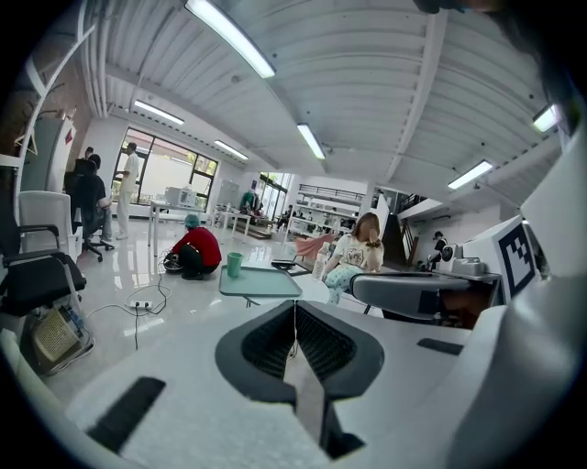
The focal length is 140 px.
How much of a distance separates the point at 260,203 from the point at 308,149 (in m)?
2.641

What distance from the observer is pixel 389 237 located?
5.766m

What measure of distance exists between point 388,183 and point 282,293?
437.7cm

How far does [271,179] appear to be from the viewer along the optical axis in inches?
197.18

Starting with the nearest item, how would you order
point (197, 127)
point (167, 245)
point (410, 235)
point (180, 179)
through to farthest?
point (167, 245) < point (197, 127) < point (180, 179) < point (410, 235)

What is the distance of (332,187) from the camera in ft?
17.233

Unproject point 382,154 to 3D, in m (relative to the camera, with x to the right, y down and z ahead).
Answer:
(1.949, -1.780, 2.500)

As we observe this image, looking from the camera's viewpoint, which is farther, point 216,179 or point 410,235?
point 410,235

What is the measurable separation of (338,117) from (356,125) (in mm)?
351

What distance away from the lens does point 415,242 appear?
4.976 m

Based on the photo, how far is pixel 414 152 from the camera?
6.582 ft

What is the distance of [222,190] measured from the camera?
15.150 ft

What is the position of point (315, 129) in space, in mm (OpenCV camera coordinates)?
(437, -2123, 2382)

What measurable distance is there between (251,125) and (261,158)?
4.615 ft

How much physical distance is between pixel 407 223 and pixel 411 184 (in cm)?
354.2

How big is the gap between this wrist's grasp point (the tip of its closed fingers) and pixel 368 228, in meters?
1.319

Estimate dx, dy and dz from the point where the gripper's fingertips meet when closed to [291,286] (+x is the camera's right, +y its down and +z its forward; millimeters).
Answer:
(-22, 183, 508)

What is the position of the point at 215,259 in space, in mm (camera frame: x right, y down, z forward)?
(-940, 294, 1513)

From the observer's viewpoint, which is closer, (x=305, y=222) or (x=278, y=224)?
(x=305, y=222)

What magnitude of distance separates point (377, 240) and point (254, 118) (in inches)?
125.13

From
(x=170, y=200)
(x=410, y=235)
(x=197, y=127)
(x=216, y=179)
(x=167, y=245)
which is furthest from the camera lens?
(x=410, y=235)

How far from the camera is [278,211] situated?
5.099 meters

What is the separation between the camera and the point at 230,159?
4.686 metres

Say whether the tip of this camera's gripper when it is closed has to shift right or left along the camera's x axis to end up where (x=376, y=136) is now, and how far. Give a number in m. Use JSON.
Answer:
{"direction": "right", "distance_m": 1.516}

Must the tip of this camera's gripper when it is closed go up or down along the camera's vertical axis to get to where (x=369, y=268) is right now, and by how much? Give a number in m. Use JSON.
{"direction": "down", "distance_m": 0.250}

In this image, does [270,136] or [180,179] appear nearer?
[270,136]

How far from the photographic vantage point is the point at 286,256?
3411 mm
